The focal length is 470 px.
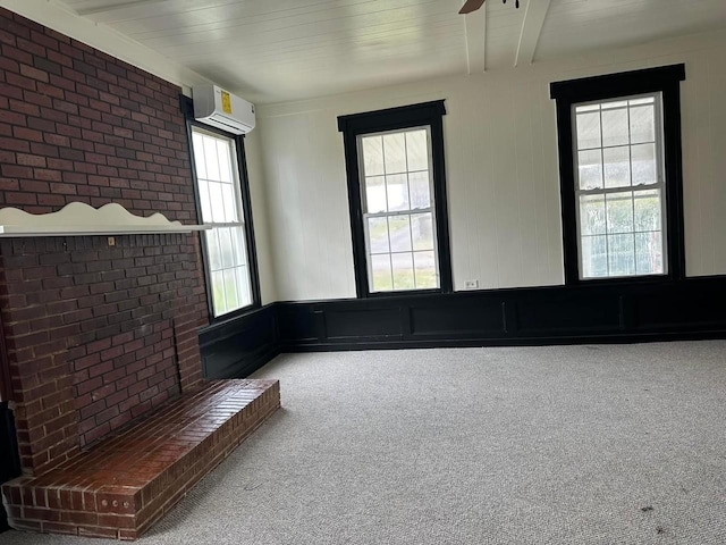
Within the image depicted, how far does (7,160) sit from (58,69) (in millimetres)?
719

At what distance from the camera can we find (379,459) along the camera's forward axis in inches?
111

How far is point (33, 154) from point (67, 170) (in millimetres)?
223

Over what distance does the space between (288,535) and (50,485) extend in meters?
1.22

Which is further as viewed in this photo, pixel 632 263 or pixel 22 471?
pixel 632 263

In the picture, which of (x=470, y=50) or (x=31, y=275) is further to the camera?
(x=470, y=50)

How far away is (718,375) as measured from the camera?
373 centimetres

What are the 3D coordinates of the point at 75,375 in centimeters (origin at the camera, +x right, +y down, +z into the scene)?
(-165, 59, 272)

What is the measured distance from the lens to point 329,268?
5410mm

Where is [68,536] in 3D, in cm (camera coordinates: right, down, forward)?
(-143, 128, 230)

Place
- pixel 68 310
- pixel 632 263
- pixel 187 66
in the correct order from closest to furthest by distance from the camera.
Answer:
pixel 68 310 → pixel 187 66 → pixel 632 263

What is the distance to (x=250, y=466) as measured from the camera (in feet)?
9.34

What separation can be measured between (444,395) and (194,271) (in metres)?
2.28

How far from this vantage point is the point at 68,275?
2.73m

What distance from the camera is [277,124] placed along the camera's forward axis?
536 cm

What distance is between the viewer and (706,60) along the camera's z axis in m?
4.43

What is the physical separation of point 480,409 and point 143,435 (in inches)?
88.8

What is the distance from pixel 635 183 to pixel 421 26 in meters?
2.71

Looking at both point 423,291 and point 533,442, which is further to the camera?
point 423,291

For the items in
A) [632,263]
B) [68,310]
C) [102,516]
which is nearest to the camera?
[102,516]

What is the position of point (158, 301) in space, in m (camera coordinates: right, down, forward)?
(-1.50, 0.21, 3.47)

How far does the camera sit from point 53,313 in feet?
8.59

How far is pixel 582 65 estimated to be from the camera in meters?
4.64
